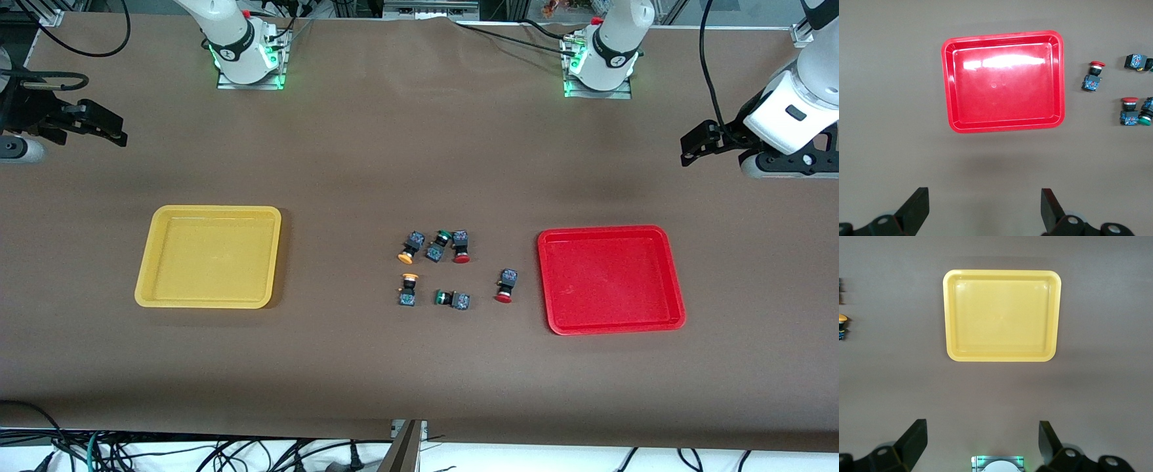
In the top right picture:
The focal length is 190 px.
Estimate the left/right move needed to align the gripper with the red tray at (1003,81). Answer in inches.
Right 1.1 in.

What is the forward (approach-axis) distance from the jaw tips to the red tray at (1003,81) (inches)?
15.8 in.

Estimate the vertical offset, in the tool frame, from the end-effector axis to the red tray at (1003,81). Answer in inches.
Up 5.5 in.

